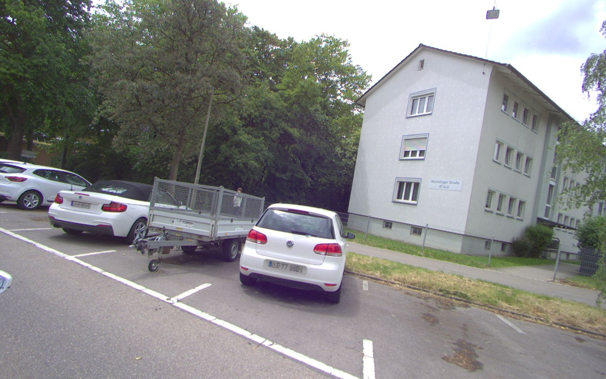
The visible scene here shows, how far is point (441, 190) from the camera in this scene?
56.4 feet

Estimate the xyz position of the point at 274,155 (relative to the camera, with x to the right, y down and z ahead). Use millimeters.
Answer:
(-2012, -2712, 20605)

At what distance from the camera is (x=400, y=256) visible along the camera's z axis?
39.0 ft

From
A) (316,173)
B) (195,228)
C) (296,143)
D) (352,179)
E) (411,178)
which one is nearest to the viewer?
(195,228)

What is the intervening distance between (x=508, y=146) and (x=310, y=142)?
1170 cm

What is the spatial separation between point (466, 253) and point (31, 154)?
42.6 metres

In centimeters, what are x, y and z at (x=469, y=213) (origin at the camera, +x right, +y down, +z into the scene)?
(832, 78, 1573)

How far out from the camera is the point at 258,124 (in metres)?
20.1

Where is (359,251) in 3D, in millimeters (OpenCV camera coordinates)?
(2031, 1895, 11396)

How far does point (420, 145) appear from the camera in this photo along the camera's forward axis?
18.9 metres

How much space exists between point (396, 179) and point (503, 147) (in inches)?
234

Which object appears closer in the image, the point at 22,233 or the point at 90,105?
the point at 22,233

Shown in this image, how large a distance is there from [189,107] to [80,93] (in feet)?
40.0

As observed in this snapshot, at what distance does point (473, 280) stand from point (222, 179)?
579 inches

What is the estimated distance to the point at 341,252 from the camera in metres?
4.90

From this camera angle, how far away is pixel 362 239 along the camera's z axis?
1499cm

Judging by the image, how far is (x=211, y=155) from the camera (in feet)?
59.2

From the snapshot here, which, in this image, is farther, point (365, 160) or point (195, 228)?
point (365, 160)

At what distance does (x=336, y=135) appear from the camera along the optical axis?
23.1 metres

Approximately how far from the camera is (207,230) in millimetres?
5858

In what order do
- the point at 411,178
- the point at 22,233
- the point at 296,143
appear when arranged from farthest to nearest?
1. the point at 296,143
2. the point at 411,178
3. the point at 22,233

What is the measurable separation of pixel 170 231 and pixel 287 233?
258 cm

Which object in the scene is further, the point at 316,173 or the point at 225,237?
the point at 316,173
